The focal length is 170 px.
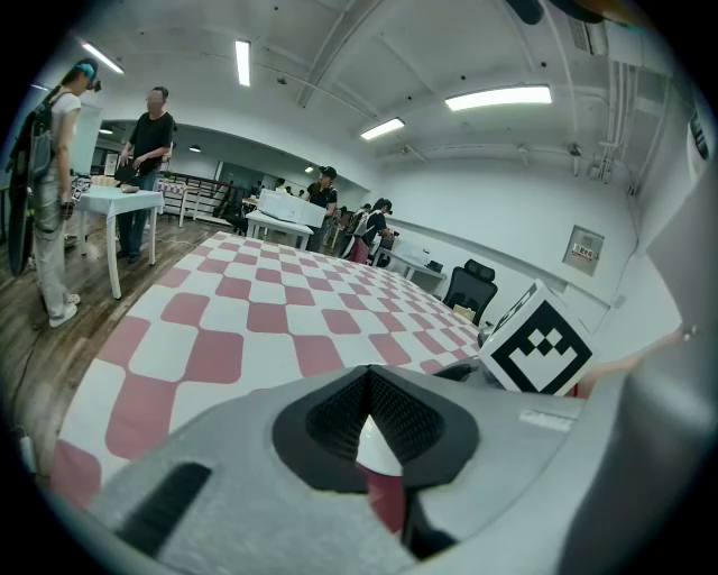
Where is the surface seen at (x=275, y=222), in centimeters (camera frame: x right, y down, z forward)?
(-72.3, -51.8, 126.2)

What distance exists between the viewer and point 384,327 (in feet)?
1.252

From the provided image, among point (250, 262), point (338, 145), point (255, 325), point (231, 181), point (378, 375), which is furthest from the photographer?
point (231, 181)

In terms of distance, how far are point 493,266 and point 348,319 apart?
109.46 inches

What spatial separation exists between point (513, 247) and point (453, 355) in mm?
2630

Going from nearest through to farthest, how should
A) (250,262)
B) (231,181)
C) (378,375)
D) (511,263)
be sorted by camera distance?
1. (378,375)
2. (250,262)
3. (511,263)
4. (231,181)

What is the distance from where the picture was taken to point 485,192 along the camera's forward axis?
7.508 feet

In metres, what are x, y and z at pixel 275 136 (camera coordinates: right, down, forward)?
(-2.031, -3.463, 2.912)

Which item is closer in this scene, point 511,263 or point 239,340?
point 239,340

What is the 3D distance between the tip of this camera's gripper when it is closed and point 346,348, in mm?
173

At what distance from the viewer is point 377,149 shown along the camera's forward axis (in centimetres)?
403.3

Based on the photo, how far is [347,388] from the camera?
0.081m

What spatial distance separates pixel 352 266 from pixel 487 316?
244.7cm

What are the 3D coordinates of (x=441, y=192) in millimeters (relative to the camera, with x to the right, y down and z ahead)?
(1559, -1856, 2961)

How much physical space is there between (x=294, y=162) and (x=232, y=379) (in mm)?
6112

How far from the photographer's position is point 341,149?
3.721m

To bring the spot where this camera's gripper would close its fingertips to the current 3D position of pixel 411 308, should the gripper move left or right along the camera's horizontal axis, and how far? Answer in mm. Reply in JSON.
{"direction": "right", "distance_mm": 157}

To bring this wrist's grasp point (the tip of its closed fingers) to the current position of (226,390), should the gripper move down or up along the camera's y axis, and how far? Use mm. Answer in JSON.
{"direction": "down", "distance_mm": 54}

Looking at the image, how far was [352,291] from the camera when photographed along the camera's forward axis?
1.682ft

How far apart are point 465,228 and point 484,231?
343mm

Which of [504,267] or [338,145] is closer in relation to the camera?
[504,267]

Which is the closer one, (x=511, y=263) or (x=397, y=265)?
(x=511, y=263)

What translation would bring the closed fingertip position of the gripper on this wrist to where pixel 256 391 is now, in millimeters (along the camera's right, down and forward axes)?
(-121, 59, 36)

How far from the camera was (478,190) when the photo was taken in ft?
7.803

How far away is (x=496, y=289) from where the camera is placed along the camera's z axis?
1536 millimetres

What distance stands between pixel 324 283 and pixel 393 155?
4.623 metres

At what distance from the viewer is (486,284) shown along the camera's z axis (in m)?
1.580
